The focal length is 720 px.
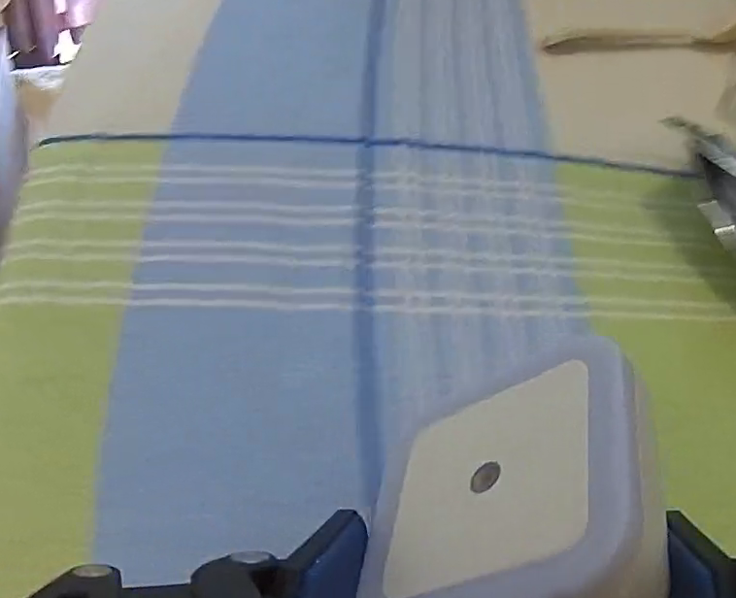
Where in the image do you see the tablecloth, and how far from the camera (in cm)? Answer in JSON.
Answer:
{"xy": [294, 236], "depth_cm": 23.3}

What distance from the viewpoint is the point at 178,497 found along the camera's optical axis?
0.580 feet

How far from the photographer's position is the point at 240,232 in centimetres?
23.2

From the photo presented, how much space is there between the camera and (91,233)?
22.8 centimetres

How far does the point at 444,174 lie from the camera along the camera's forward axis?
256mm

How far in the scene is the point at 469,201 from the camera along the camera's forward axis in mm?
249

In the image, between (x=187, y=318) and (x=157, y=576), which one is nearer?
(x=157, y=576)

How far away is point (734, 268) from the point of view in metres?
0.241

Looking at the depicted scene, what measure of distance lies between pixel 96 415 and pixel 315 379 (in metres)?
0.063

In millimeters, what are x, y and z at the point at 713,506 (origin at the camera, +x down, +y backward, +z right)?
(59, -183, 97)

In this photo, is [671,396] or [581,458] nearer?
[581,458]

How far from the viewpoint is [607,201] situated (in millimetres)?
256

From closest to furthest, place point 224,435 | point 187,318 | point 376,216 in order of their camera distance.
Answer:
point 224,435, point 187,318, point 376,216

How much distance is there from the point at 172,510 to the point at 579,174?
0.187 metres

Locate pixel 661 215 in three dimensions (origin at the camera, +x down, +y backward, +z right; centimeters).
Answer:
(-3.3, -25.4, 10.9)

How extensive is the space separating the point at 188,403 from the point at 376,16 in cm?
20.6

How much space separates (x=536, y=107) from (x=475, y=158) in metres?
0.047

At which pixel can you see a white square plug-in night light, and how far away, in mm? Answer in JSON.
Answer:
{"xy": [518, 508], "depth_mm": 122}

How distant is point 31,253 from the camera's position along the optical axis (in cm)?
22.1
